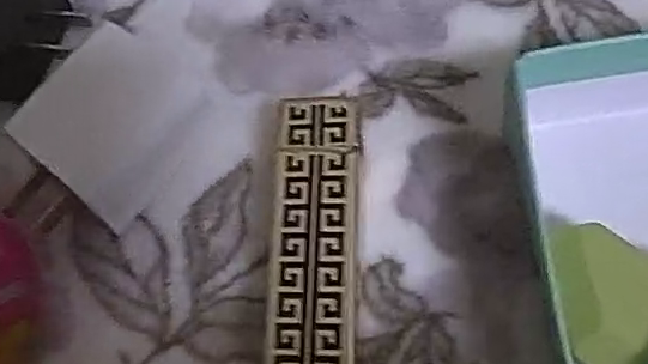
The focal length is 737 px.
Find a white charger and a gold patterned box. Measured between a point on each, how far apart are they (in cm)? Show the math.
White charger: pixel (115, 142), depth ≈ 17.5 cm
Gold patterned box: pixel (315, 261), depth ≈ 16.6 cm
Difference in the image plane ≈ 5.7 cm
Depth difference = 17.5 − 16.6 = 0.9 cm
Straight-line distance = √(difference in the image plane² + depth difference²) = √(5.7² + 0.9²) = 5.8 cm
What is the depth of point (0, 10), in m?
0.198
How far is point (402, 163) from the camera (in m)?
0.190
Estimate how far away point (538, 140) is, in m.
0.187
